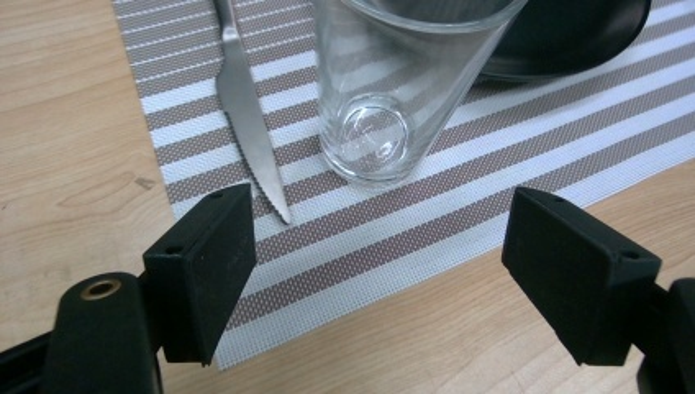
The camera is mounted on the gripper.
Q: From where this photo was taken, how far away is the knife in metres?
A: 0.195 m
Q: Can you tell how far the spot at (561, 53) is from the camera in metres?
A: 0.204 m
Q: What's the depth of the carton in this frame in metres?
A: I can't see the carton here.
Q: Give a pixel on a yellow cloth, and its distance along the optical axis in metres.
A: I can't see the yellow cloth here.
Q: Find a striped placemat and give the pixel.
A: (492, 197)
